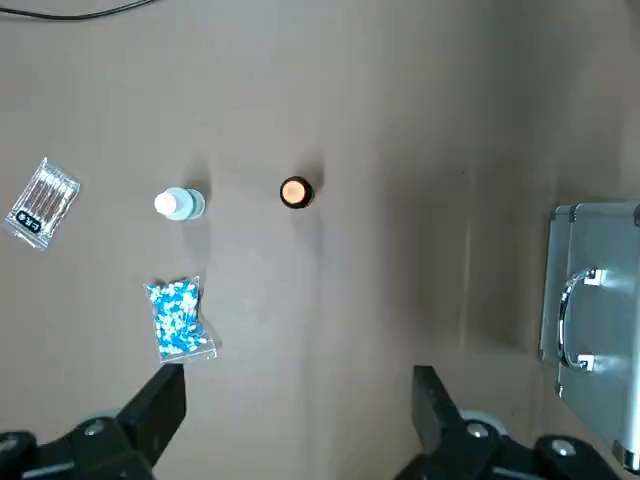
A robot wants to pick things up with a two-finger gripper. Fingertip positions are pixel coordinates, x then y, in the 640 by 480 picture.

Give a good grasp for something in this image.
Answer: [[179, 181], [179, 227]]

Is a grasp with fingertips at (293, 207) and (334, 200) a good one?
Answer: No

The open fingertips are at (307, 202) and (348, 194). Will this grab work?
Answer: No

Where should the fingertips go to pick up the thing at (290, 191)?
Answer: [[275, 197], [316, 192]]

